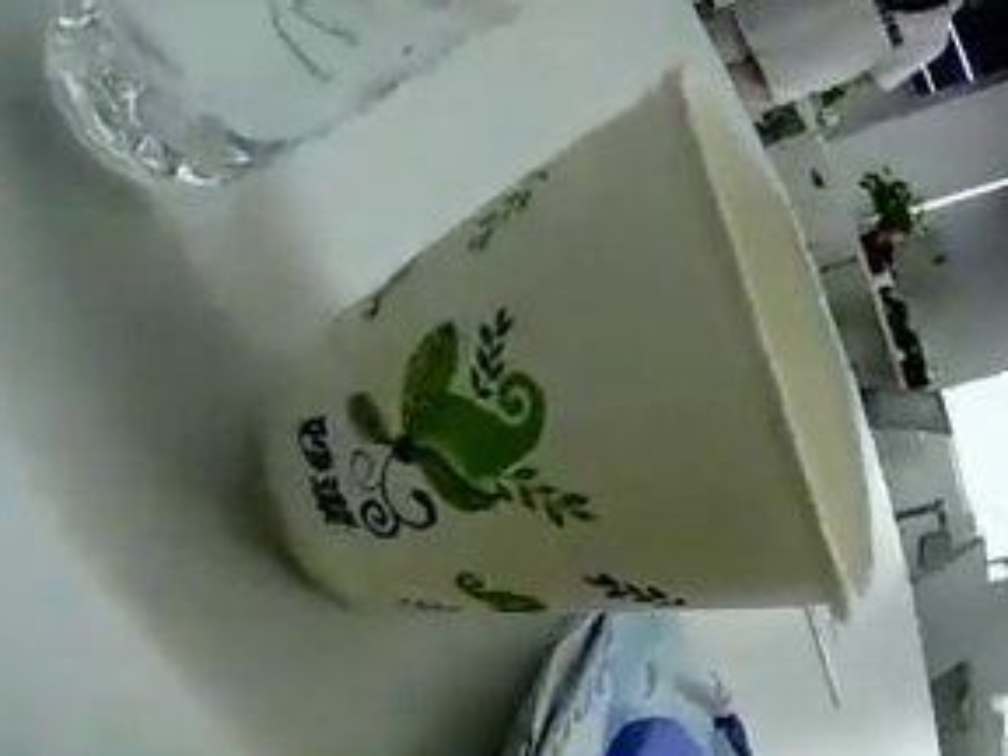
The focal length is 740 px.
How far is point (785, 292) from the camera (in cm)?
10.8
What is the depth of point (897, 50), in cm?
196.6
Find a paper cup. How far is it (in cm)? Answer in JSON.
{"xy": [589, 411], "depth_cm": 7.6}
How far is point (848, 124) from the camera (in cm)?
484.3
